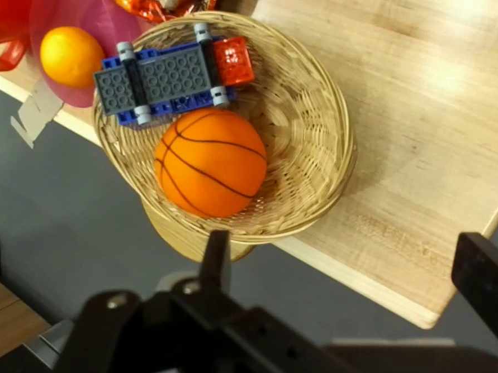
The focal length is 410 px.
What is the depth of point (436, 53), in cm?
27.6
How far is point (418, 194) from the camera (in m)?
0.308
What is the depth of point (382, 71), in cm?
29.5
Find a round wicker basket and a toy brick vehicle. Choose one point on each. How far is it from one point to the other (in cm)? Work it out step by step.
Round wicker basket: pixel (290, 104), depth ≈ 32.7 cm
Toy brick vehicle: pixel (156, 82), depth ≈ 29.2 cm
Gap across the image ≈ 9.8 cm
Depth gap = 32.7 - 29.2 = 3.5 cm
Straight-line distance = √(gap across the image² + depth gap²) = √(9.8² + 3.5²) = 10.4 cm
